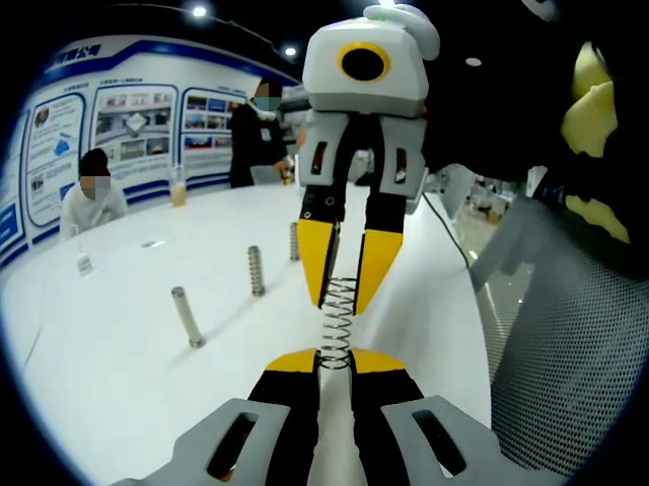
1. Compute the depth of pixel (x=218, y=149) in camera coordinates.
209.1 centimetres
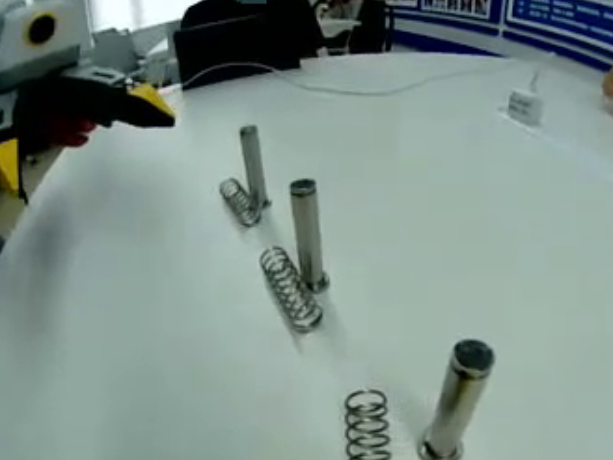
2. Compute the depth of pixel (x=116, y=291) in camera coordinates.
21.7 centimetres
